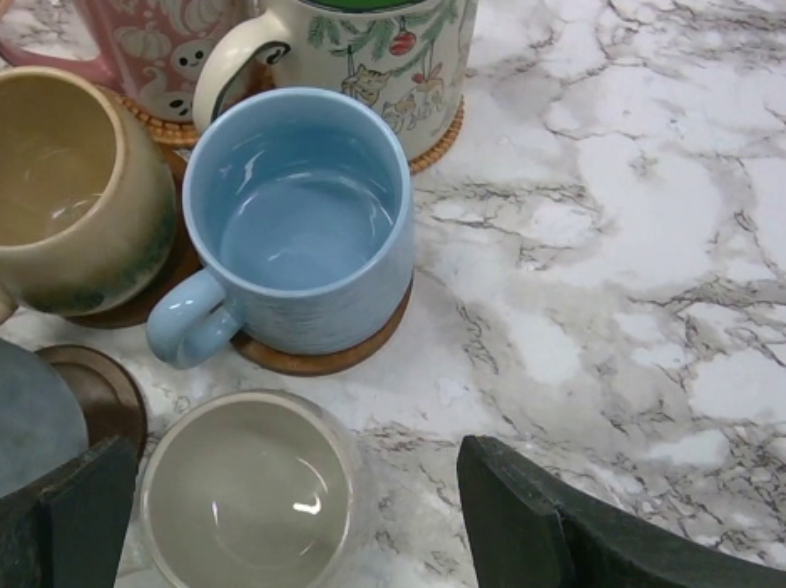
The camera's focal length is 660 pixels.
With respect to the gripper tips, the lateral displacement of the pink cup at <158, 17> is 6.4 cm to the left.
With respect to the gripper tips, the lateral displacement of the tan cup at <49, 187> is 13.0 cm to the left.
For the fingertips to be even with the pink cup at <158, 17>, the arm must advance 22.2 cm.
